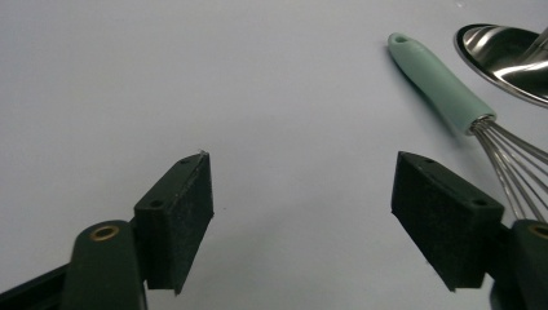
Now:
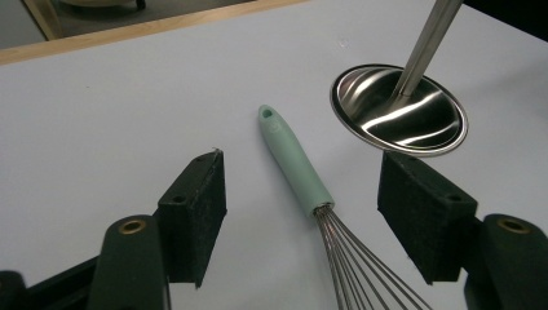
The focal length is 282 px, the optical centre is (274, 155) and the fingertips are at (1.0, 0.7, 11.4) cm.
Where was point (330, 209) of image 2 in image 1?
[491, 122]
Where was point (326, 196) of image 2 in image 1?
[484, 108]
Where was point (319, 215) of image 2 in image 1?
[479, 129]
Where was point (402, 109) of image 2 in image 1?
[543, 62]
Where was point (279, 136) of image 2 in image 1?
[420, 56]
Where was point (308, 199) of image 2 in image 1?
[463, 111]
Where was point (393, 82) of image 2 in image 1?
[528, 35]
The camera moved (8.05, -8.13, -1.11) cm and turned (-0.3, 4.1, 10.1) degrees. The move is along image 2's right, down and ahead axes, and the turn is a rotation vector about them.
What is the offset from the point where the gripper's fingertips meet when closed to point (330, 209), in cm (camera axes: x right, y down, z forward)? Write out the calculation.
Match in image 1: (491, 122)
Lens distortion: small
With the camera's turn undone = (491, 122) rotated by (0.3, -4.1, -10.1) degrees = (452, 88)
Shift in x = 452 - 330 = 122 px
Pixels from centre = 452 - 274 = 178 px
Depth = (focal length * move right - pixels from centre * move ahead) / shift = (282 * 8.05 - 178 * (-1.11)) / 122 = (2270.1 - (-197.58)) / 122 = 2467.68 / 122 = 20.2 cm
Right of the camera = (x - centre x) * depth / focal length = (330 - 274) * 20.2 / 282 = 4.0 cm
Down from the camera = (y - centre y) * depth / focal length = (209 - 155) * 20.2 / 282 = 3.9 cm
From the fingertips = (right, down, depth) - fingertips = (4.0, 3.9, 20.2) - (1.0, 0.7, 11.4) = (3.0, 3.2, 8.8) cm
Between the fingers? no
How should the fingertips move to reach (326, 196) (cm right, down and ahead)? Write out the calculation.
Match in image 1: (484, 108)
Lens distortion: small
With the camera's turn undone = (484, 108) rotated by (0.3, -4.1, -10.1) degrees = (444, 76)
Shift in y = 76 - 196 = -120 px
Pixels from centre = 76 - 155 = -79 px
Depth = (focal length * move down - pixels from centre * move ahead) / shift = (282 * (-8.13) - (-79) * (-1.11)) / (-120) = (-2292.66 - 87.69) / (-120) = -2380.35 / (-120) = 19.8 cm
Right of the camera = (x - centre x) * depth / focal length = (326 - 274) * 19.8 / 282 = 3.7 cm
Down from the camera = (y - centre y) * depth / focal length = (196 - 155) * 19.8 / 282 = 2.9 cm
From the fingertips = (right, down, depth) - fingertips = (3.7, 2.9, 19.8) - (1.0, 0.7, 11.4) = (2.7, 2.2, 8.4) cm
Between the fingers? no
